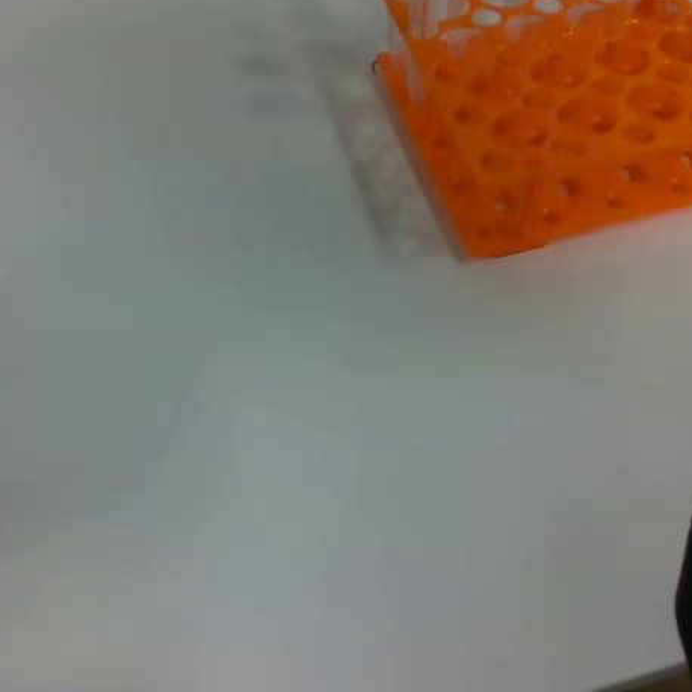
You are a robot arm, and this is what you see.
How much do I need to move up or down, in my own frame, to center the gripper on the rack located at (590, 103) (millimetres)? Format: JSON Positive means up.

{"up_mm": 8}

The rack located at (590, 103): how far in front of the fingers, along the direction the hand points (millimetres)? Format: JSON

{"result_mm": 329}

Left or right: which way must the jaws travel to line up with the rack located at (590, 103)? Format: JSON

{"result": "right"}

